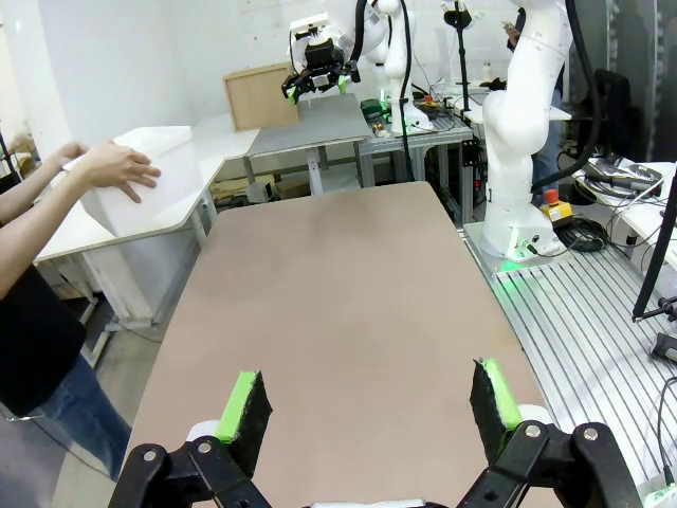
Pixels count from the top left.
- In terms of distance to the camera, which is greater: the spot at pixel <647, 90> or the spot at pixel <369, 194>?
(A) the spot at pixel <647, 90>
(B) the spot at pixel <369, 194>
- A
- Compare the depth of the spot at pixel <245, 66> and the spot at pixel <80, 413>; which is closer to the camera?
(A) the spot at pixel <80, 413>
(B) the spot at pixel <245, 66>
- A
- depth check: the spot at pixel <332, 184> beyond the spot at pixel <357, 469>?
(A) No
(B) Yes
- B
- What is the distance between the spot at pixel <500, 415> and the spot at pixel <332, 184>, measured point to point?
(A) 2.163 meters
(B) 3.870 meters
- A
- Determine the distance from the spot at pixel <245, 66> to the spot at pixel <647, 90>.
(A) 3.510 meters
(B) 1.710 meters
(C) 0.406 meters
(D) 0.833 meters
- A
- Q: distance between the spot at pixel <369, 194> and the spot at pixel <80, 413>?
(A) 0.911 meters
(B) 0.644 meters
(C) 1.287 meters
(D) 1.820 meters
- A
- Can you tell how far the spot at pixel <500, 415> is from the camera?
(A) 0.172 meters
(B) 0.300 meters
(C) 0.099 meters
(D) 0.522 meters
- C
